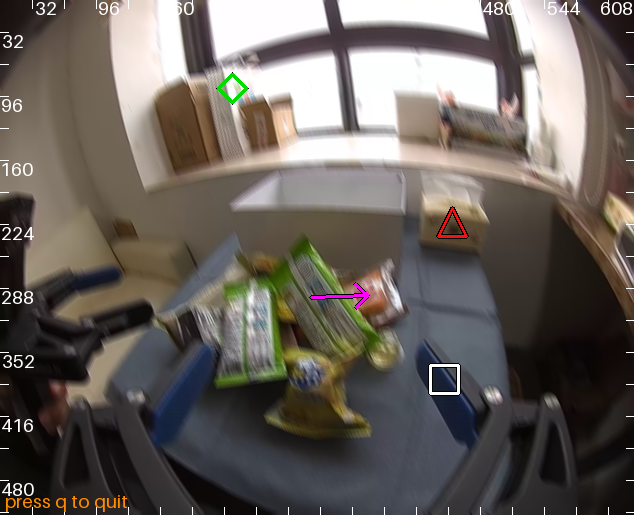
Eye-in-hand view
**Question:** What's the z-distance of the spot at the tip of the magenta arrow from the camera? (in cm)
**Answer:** 27.3 cm.

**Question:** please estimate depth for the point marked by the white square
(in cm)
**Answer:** 7.9 cm.

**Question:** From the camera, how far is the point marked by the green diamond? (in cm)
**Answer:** 70.9 cm.

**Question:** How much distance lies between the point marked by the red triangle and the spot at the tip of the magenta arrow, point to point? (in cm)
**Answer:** 26.2 cm.

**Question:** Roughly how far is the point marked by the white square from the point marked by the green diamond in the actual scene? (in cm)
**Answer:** 105.7 cm.

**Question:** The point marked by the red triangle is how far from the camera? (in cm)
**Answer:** 39.4 cm.

